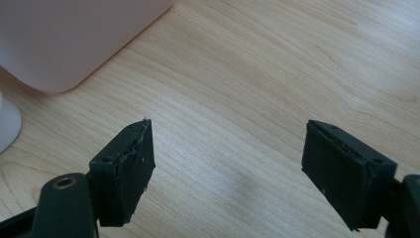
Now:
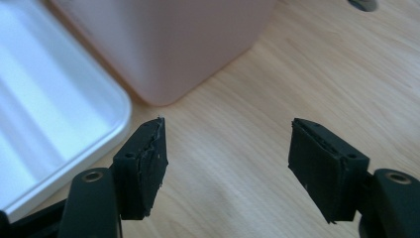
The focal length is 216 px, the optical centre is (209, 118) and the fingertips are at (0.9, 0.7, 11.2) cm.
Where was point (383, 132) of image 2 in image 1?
[332, 75]
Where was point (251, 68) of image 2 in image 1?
[172, 32]
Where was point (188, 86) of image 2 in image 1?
[92, 66]
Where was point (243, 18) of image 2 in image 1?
out of view
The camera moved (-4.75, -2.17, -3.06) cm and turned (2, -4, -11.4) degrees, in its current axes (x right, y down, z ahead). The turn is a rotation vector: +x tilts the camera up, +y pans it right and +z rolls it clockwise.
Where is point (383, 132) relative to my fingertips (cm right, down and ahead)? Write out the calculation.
Same point in image 1: (332, 75)
Lens distortion: small, but the point shifts too little to triangulate reliably
Estimated depth ≈ 21.2 cm
Right of the camera ≈ 17.3 cm
Down from the camera ≈ 1.4 cm
Offset = (right, down, depth) - fingertips = (17.3, 1.4, 21.2) - (0.9, 0.7, 11.2) = (16.4, 0.7, 10.0) cm
Would the fingertips close on that exact spot? no
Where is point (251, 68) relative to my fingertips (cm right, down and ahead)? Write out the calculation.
Same point in image 1: (172, 32)
Lens distortion: small
Corrected for the turn = (172, 32) rotated by (-2, 4, 11.4) degrees = (204, 37)
Parallax in x = 204 - 251 = -47 px
Pixels from centre = 204 - 209 = -5 px
Depth = (focal length · move right - pixels from centre · move ahead) / parallax = (216 · (-4.75) - (-5) · (-3.06)) / (-47) = (-1026 - 15.3) / (-47) = -1041.3 / (-47) = 22.2 cm
Right of the camera = (x - centre x) · depth / focal length = (251 - 209) · 22.2 / 216 = 4.3 cm
Down from the camera = (y - centre y) · depth / focal length = (68 - 118) · 22.2 / 216 = -5.1 cm
Offset = (right, down, depth) - fingertips = (4.3, -5.1, 22.2) - (0.9, 0.7, 11.2) = (3.4, -5.8, 11.0) cm
Would the fingertips close on that exact spot? no
